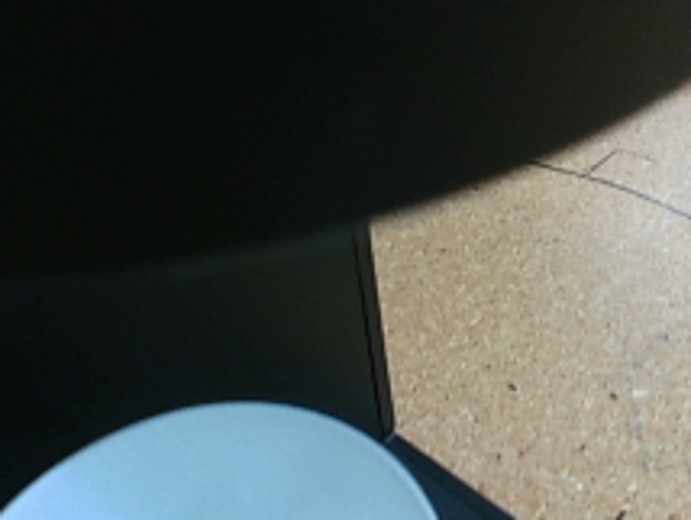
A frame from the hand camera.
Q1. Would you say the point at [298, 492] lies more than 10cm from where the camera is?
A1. Yes

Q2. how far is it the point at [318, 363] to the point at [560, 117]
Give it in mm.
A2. About 177mm

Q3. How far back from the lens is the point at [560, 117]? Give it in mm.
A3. About 61mm

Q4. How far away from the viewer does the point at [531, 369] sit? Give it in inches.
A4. About 12.6in

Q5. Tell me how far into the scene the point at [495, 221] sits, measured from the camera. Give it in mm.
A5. About 383mm

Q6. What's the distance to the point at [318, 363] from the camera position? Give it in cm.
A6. About 23.4cm

